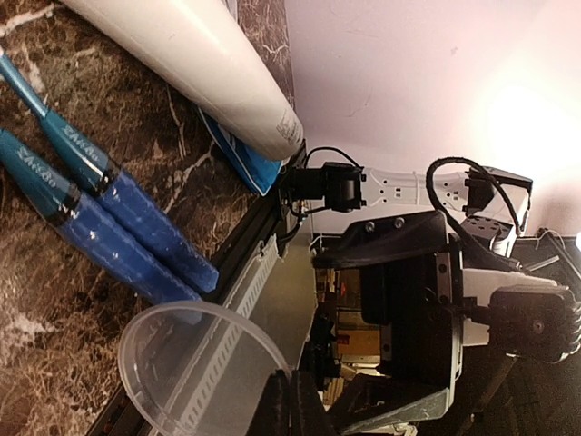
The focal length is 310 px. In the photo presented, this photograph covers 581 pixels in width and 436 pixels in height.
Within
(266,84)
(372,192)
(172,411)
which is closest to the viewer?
(172,411)

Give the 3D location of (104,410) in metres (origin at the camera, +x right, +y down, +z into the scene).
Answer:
(-0.117, 0.126, 0.156)

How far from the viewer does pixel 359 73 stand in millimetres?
680

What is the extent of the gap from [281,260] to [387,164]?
401 mm

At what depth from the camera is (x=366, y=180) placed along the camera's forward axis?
540 millimetres

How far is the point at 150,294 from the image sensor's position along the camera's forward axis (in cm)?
18.6

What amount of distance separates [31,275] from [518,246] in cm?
104.1

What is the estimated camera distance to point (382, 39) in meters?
0.629

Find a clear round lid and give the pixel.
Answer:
(190, 363)

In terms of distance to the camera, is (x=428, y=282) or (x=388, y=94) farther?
(x=388, y=94)

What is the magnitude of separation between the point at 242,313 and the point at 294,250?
314 millimetres

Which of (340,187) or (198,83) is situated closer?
(198,83)

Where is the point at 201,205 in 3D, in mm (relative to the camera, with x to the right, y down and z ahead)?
(-79, -13, 294)

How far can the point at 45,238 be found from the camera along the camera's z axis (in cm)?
12.8

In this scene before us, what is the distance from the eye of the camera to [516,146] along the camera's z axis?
0.653m

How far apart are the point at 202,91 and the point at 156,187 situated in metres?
0.080

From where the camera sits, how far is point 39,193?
10.7 centimetres

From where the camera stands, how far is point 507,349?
5.01 inches
